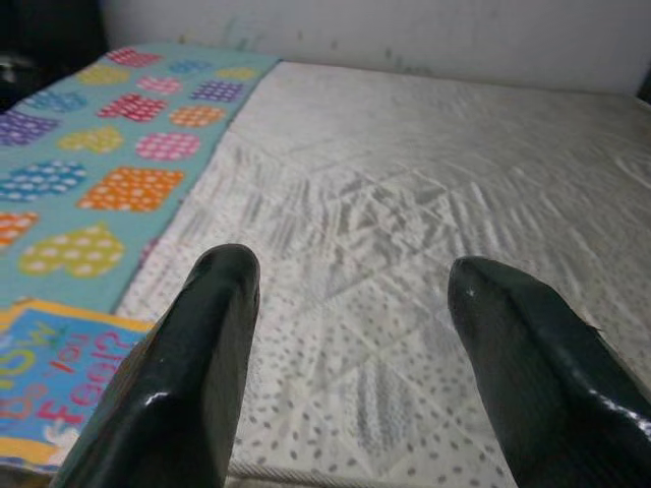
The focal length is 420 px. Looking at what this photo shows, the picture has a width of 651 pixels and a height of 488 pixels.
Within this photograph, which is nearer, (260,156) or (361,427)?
(361,427)

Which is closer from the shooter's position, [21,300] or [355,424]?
[355,424]

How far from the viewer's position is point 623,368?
2.40 inches

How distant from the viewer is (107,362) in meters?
0.423

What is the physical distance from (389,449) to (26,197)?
665 mm

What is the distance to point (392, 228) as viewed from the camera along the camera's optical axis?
26.30 inches

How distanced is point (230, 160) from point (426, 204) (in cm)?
39.2

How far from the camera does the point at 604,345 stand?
0.064 metres

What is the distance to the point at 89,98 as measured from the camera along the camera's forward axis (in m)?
0.981

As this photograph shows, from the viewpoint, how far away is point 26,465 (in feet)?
1.109

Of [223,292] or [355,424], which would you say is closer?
[223,292]

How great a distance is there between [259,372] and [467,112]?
99.0 cm

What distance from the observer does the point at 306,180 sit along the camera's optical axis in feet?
2.530

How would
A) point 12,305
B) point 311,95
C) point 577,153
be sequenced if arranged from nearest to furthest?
point 12,305 < point 577,153 < point 311,95

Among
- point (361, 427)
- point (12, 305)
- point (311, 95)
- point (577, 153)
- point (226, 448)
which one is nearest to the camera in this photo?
point (226, 448)

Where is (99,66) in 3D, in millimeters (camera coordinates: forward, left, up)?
(1136, 643, 504)

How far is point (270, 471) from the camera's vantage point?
1.187 feet

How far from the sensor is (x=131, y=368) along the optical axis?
63mm

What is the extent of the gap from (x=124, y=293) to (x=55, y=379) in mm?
135

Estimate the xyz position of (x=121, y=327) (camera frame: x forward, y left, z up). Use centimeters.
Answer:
(46.1, 23.4, -9.1)

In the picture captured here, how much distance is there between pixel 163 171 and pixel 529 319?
2.564ft

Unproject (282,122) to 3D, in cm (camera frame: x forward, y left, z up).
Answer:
(97.9, 11.3, 29.6)

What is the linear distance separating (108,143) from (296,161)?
1.246 feet
